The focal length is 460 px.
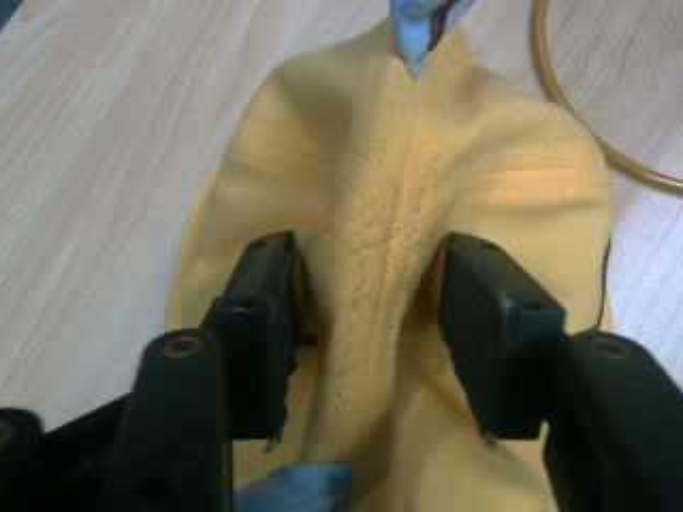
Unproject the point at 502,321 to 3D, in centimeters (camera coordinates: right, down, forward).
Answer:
(2.6, 1.1, 7.6)

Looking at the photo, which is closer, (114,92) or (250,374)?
(250,374)

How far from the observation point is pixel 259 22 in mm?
241

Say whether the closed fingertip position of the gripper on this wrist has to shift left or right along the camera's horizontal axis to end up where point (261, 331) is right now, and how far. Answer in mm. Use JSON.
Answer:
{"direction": "left", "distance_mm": 19}

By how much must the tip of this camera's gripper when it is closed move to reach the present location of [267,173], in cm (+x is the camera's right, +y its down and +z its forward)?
(-2.8, -3.2, 2.2)

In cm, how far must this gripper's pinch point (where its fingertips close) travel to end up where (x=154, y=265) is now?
14.5

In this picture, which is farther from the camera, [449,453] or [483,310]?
[449,453]

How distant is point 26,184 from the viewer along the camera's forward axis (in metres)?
0.24

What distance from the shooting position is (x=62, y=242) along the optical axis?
228 mm

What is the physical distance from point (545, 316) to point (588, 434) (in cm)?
1.9

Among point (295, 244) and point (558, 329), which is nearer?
point (558, 329)

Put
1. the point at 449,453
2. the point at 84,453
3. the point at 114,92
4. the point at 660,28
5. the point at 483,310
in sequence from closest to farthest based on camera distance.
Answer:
1. the point at 84,453
2. the point at 483,310
3. the point at 449,453
4. the point at 660,28
5. the point at 114,92

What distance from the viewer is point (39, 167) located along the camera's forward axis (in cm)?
23.7

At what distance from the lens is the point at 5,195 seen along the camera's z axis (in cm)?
23.6

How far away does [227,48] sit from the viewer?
0.24 m

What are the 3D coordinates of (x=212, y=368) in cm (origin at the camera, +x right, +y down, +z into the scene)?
(-1.9, 1.6, 6.7)

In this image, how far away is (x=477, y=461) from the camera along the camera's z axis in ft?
0.34

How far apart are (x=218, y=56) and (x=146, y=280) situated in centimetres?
12.1

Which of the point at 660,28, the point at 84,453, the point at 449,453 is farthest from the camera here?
the point at 660,28

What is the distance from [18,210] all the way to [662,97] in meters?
0.32

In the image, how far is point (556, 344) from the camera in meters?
0.08

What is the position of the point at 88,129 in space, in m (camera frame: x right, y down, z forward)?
(-0.133, -0.067, 0.238)

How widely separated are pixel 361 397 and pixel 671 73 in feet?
0.72

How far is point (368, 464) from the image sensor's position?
0.298 ft

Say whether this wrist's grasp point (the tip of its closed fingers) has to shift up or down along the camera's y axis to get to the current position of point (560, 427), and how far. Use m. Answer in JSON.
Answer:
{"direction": "down", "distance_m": 0.019}

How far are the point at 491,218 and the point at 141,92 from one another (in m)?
0.20
